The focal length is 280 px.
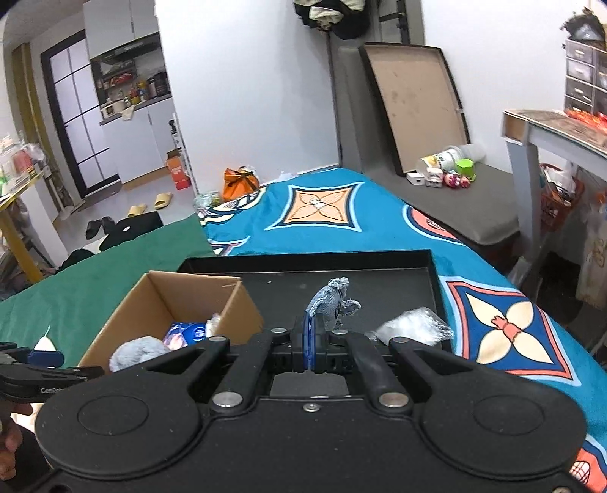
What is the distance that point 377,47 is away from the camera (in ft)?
2.144

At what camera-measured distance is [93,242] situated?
5.096 ft

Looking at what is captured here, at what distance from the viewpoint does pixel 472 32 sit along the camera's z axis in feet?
1.886

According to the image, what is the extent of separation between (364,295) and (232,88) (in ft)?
4.543

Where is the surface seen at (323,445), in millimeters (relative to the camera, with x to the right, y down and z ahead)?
(2, 36, 43)

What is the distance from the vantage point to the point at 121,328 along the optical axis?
273mm

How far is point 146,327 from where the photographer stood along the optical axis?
1.031ft

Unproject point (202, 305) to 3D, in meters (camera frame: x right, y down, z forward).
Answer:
(-0.136, 0.069, 0.328)

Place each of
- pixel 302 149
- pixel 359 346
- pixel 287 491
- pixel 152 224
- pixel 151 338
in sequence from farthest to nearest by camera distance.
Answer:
pixel 302 149, pixel 152 224, pixel 151 338, pixel 359 346, pixel 287 491

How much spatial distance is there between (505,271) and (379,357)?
0.727 metres

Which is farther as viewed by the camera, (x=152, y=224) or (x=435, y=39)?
(x=152, y=224)

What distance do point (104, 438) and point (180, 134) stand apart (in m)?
1.677

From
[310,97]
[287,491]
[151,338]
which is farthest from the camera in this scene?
[310,97]

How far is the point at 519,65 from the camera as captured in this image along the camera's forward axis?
49.7 centimetres

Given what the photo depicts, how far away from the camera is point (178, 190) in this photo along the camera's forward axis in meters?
1.979

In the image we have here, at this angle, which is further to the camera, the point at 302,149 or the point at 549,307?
the point at 302,149

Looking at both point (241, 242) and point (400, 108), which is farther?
point (400, 108)

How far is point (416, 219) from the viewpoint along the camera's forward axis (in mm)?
492

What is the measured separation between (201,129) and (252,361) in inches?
61.49

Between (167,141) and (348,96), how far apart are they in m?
2.180

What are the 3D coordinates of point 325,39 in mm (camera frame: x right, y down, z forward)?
(79, -1203, 1293)

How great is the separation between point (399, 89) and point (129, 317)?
2.798ft

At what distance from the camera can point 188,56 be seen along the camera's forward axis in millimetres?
1091
